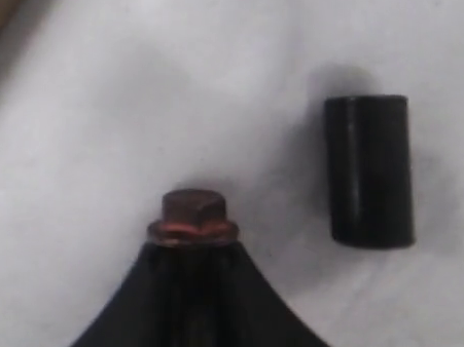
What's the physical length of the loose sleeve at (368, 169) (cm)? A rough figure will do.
Estimated 4 cm.
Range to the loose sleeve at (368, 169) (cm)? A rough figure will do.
The camera is 12 cm from the loose sleeve at (368, 169).
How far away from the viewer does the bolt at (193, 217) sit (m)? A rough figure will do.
Approximately 0.11 m.
